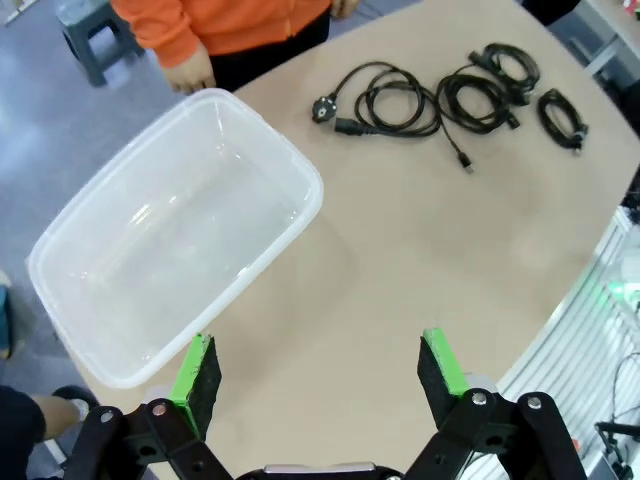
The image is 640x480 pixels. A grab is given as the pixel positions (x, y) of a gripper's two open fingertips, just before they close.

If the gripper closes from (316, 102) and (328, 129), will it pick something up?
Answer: Yes

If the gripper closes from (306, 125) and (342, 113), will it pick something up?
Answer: Yes

